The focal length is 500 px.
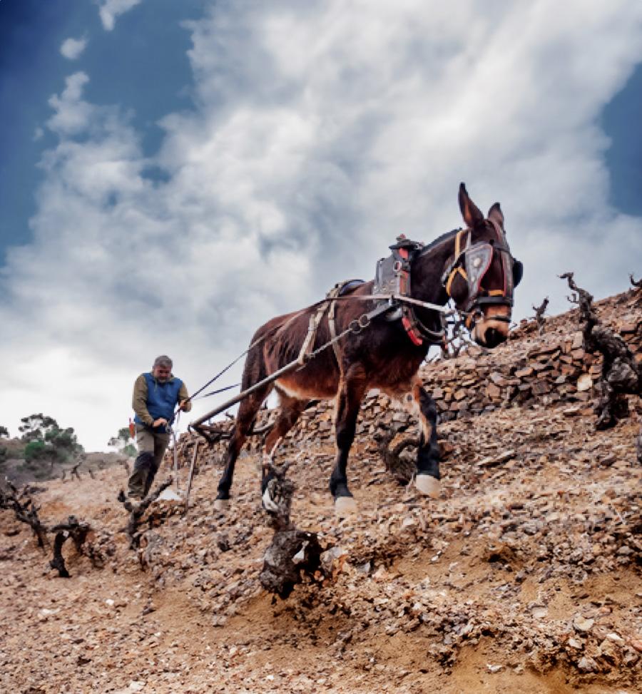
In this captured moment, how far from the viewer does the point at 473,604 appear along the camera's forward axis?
3395 mm

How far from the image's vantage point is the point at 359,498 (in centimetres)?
650

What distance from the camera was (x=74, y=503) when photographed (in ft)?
47.8

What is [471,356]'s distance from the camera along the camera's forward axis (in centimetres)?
1335

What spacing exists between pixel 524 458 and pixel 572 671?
3721 mm

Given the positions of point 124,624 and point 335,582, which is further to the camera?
point 124,624

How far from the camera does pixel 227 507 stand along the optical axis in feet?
24.5

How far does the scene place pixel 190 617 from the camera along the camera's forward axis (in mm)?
4789

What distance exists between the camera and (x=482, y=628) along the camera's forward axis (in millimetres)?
3123

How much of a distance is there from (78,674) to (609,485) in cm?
482

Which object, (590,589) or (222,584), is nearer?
(590,589)

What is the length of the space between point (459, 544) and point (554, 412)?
16.1 feet

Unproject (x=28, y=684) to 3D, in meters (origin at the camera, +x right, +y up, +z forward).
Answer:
(-2.39, -2.76, 4.12)

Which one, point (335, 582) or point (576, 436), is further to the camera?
point (576, 436)

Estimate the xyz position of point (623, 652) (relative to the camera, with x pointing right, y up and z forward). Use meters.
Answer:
(1.58, -1.60, 2.63)

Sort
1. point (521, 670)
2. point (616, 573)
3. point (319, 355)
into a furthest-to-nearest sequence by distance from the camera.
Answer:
point (319, 355) → point (616, 573) → point (521, 670)

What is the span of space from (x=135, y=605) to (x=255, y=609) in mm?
2035

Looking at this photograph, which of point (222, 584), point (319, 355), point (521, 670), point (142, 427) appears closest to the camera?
point (521, 670)

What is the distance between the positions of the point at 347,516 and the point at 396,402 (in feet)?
5.23

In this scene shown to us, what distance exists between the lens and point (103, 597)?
6184 millimetres

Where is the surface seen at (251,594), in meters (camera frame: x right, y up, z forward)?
(-0.64, -2.27, 4.61)

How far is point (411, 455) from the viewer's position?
6.89 m

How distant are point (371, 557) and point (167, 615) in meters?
2.22
